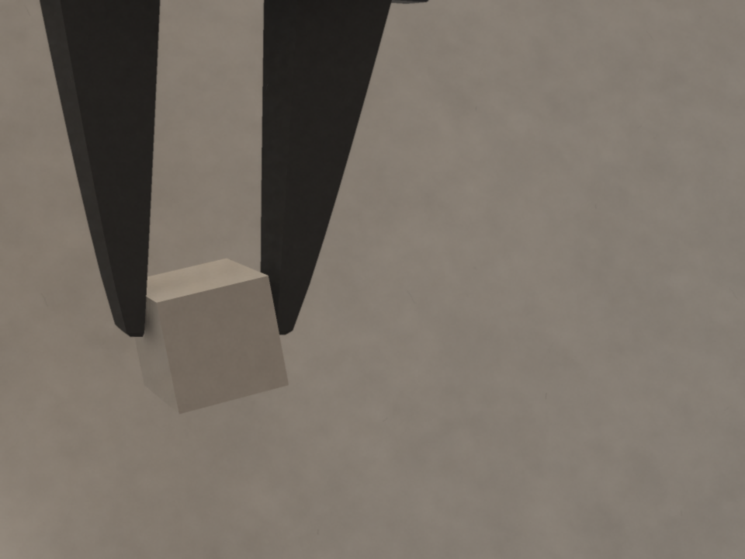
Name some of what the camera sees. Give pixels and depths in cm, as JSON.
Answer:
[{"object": "block", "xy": [210, 336], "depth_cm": 33.4}]

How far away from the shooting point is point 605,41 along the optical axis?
1.703 m

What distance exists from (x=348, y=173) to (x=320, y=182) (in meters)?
1.181

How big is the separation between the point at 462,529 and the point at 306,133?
103.4 cm

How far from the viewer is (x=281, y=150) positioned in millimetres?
346

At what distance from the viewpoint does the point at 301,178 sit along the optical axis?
0.344 metres

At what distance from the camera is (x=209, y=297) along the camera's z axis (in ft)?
1.092

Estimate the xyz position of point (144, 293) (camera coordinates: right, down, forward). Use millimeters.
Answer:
(-48, 3, 337)

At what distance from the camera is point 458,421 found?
1.401 metres

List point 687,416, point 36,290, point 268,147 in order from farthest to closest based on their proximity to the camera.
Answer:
point 687,416, point 36,290, point 268,147

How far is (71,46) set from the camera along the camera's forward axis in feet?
1.053

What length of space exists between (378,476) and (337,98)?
1.030 m

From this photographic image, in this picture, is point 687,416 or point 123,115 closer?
point 123,115

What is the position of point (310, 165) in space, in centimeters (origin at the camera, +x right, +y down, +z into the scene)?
(-1.3, -2.4, 34.4)

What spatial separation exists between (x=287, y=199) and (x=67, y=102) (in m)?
0.050

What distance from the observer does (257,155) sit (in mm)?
1509

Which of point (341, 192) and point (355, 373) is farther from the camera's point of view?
point (341, 192)

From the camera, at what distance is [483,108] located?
161.0 centimetres
